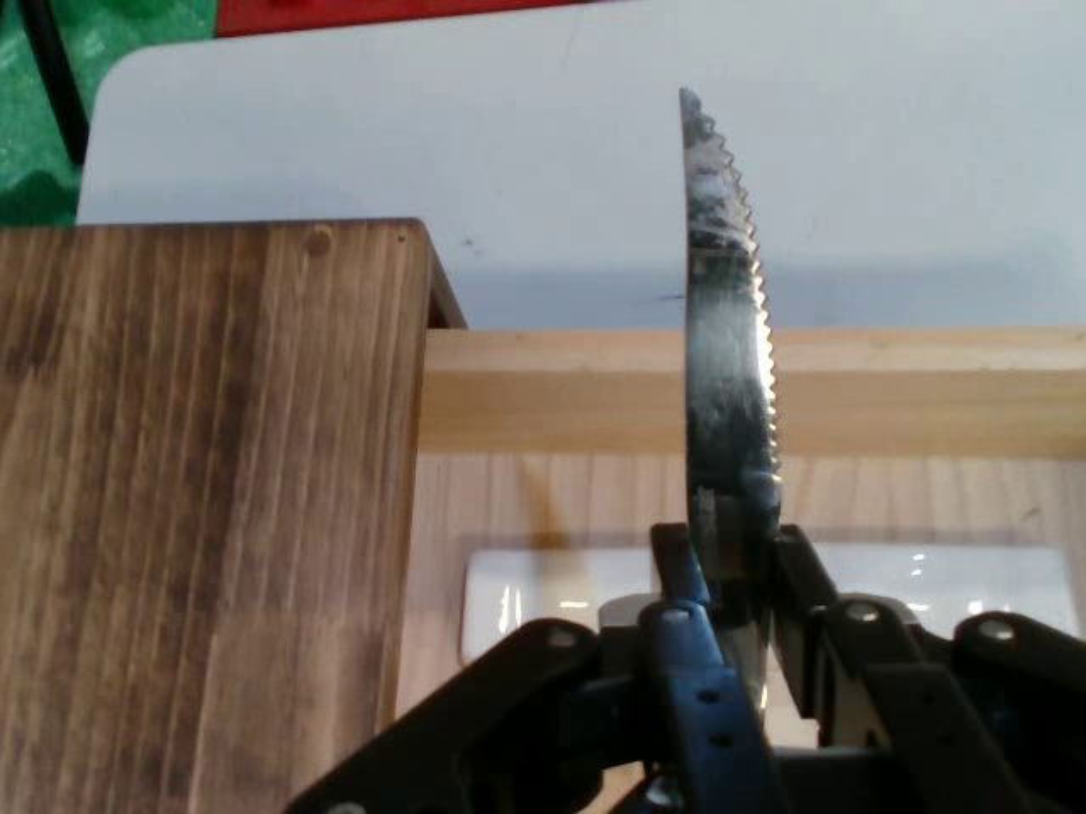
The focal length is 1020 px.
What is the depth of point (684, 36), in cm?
50.6
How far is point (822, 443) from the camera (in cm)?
38.2
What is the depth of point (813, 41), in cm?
49.5
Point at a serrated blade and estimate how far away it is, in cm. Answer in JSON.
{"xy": [733, 484], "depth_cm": 17.0}
